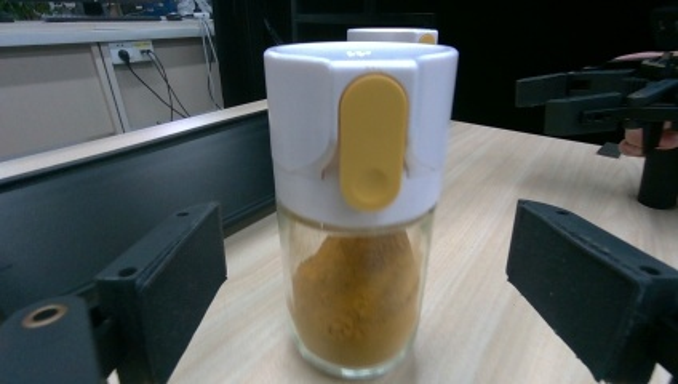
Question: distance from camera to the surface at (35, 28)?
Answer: The surface at (35, 28) appears at a camera distance of 43.5 in.

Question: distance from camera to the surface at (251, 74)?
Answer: The surface at (251, 74) appears at a camera distance of 53.9 in.

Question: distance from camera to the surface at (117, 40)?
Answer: The surface at (117, 40) appears at a camera distance of 47.2 in.

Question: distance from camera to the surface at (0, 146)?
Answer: The surface at (0, 146) appears at a camera distance of 42.3 in.

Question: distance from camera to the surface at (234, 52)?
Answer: The surface at (234, 52) appears at a camera distance of 51.6 in.

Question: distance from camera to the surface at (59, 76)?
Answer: The surface at (59, 76) appears at a camera distance of 44.2 in.

